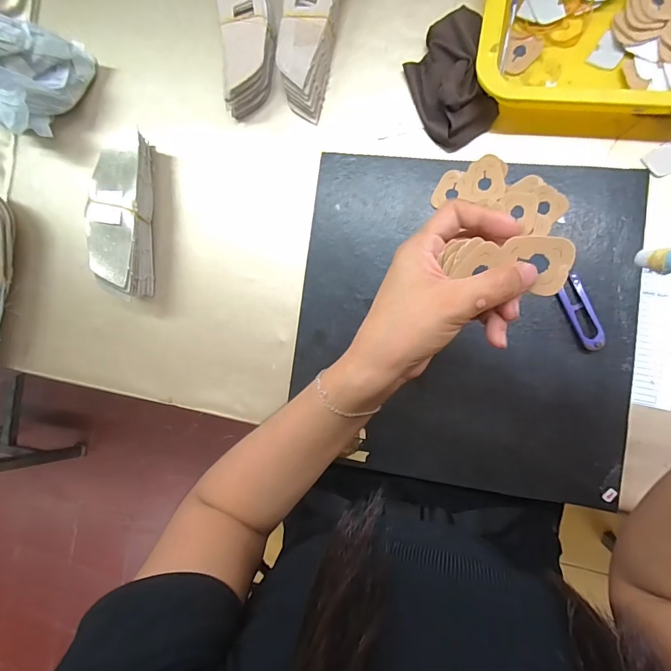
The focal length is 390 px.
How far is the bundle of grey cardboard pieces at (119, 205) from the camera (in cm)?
41.6
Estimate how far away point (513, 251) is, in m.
0.220
